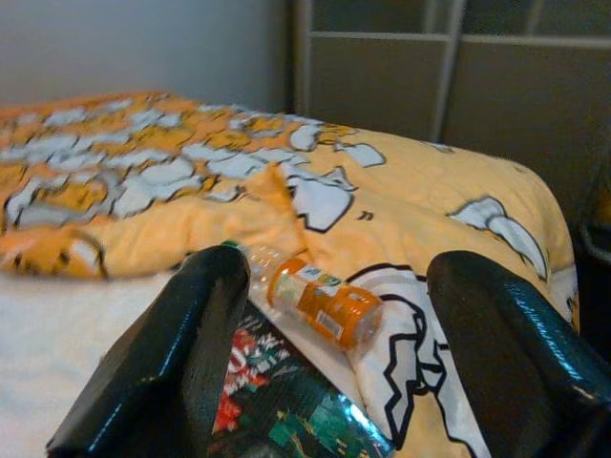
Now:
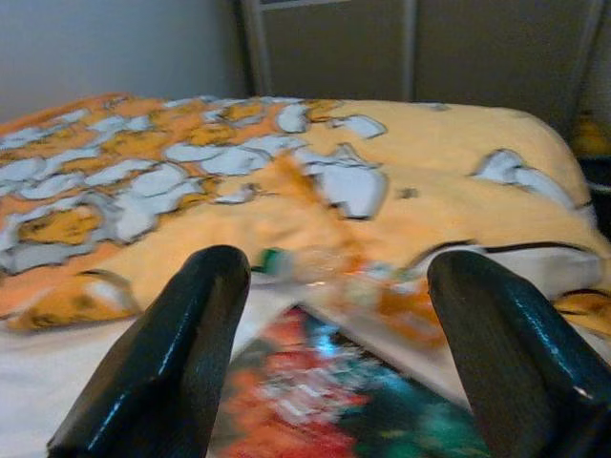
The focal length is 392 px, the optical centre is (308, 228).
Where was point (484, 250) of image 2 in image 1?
[416, 276]
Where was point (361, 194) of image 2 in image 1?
[325, 210]
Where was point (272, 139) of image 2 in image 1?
[278, 153]
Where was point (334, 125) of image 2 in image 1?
[336, 149]
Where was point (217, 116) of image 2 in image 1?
[239, 125]
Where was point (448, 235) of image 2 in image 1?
[389, 258]
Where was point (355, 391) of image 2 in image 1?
[257, 374]
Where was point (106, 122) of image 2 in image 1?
[143, 115]
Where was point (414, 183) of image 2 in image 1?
[377, 209]
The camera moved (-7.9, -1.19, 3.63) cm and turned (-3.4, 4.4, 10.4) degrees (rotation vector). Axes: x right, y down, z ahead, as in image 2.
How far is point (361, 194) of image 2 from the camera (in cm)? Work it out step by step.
Same point in image 1: (325, 210)
Lens distortion: small
Corrected for the turn = (325, 210) rotated by (3.4, -4.4, -10.4) degrees = (289, 187)
Disparity in x = 289 − 361 = -72 px
Pixels from centre = 289 − 308 = -19 px
Depth = (focal length × move right − pixels from centre × move ahead) / disparity = (392 × (-7.9) − (-19) × 3.63) / (-72) = (-3096.8 − (-68.97)) / (-72) = -3027.83 / (-72) = 42.1 cm
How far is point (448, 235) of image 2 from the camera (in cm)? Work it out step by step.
Same point in image 1: (389, 258)
Lens distortion: small
Corrected for the turn = (389, 258) rotated by (3.4, -4.4, -10.4) degrees = (360, 222)
Disparity in x = 360 − 448 = -88 px
Pixels from centre = 360 − 308 = 52 px
Depth = (focal length × move right − pixels from centre × move ahead) / disparity = (392 × (-7.9) − 52 × 3.63) / (-88) = (-3096.8 − 188.76) / (-88) = -3285.56 / (-88) = 37.3 cm
